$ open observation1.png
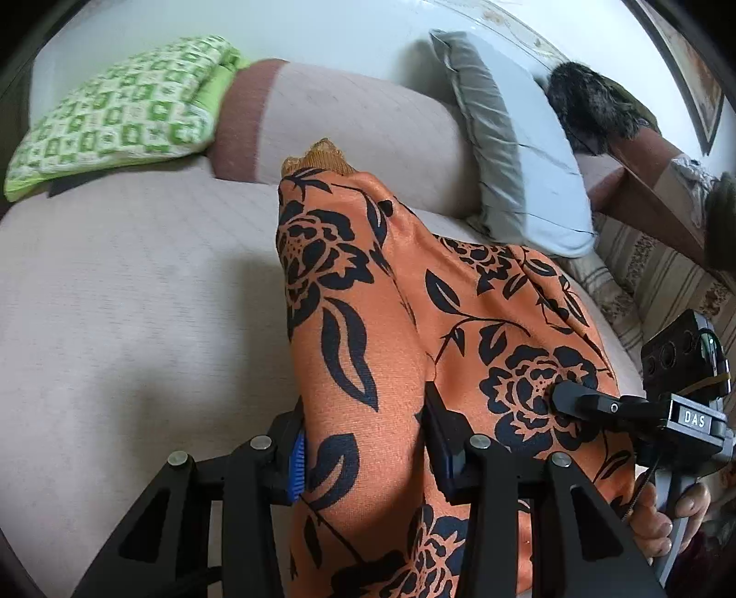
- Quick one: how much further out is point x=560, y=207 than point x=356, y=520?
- 36.6 cm
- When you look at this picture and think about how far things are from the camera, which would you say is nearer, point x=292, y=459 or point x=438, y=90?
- Point x=292, y=459
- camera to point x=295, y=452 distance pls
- 7.6 cm
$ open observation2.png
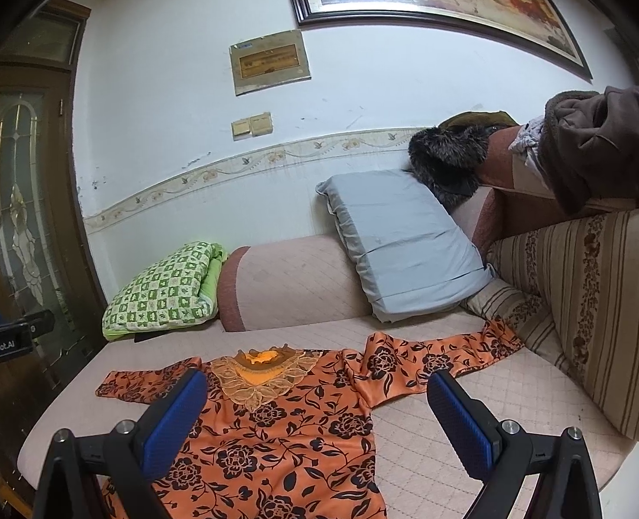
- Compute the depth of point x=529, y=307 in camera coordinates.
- 50.8 cm
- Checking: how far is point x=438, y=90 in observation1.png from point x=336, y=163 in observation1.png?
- 69.3 cm
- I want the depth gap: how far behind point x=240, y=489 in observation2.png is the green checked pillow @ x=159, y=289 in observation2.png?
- 52.7 cm
